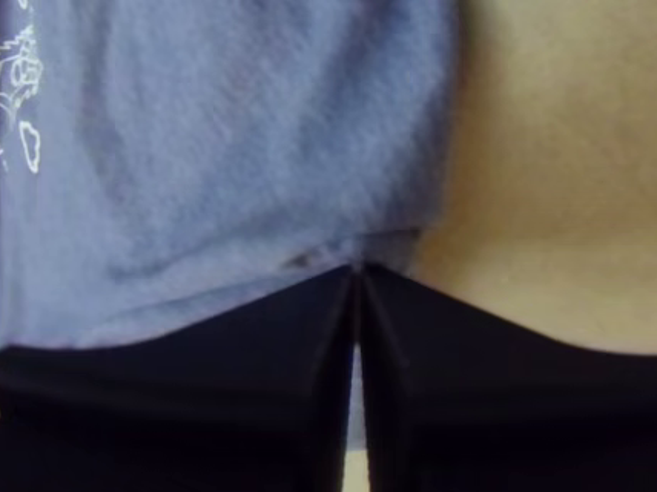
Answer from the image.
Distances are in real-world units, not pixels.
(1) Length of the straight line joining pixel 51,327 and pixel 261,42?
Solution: 18.6cm
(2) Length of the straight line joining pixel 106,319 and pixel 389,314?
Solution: 15.3cm
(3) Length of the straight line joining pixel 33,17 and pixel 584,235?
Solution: 19.2cm
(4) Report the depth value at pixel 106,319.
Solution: 19.0cm
